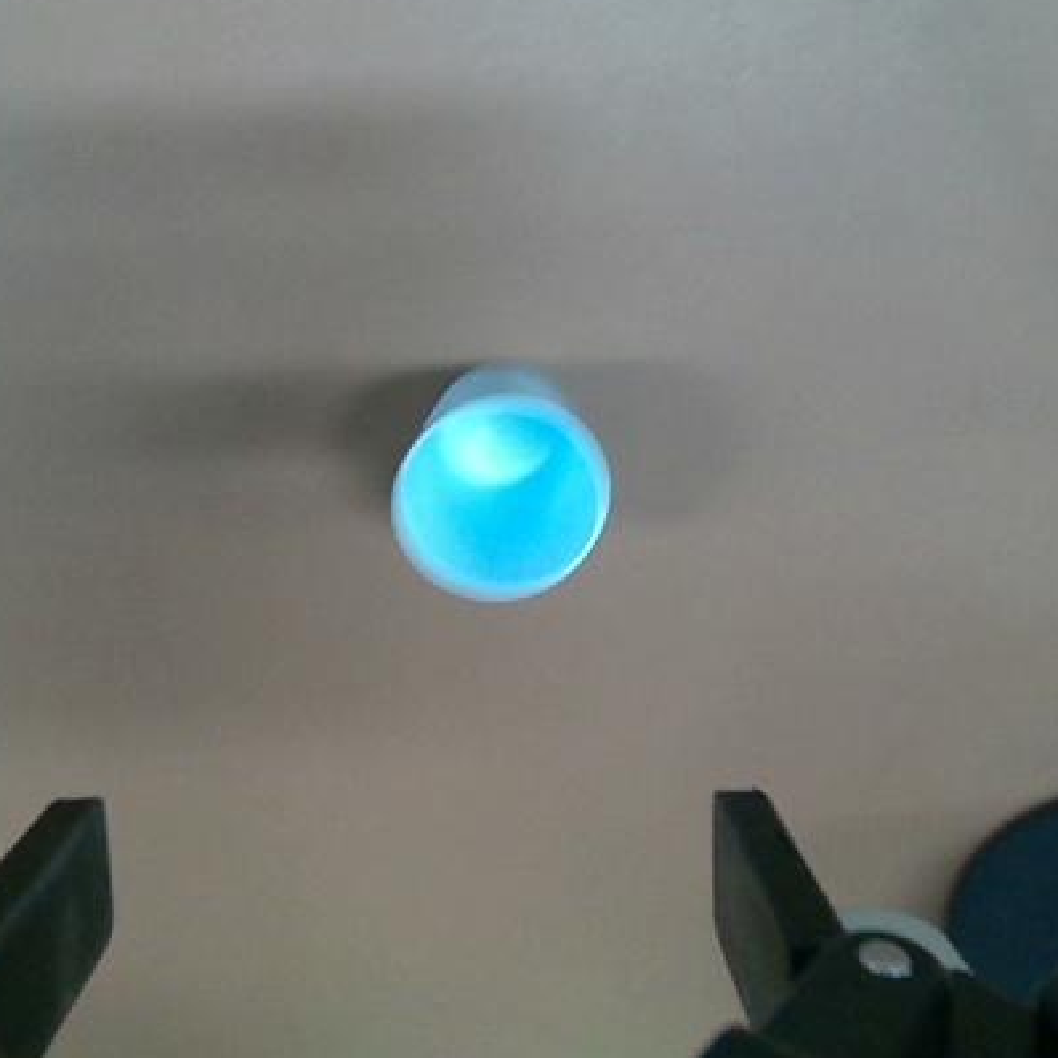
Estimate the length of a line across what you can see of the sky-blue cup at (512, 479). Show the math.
Actual size: about 8.4 cm
Opposite edges: (441, 586), (565, 401)
Size in the image = sqrt((565 - 441)^2 + (586 - 401)^2) = 223 px
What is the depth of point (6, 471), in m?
0.458
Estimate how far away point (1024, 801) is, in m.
0.512
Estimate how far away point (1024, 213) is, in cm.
41.3
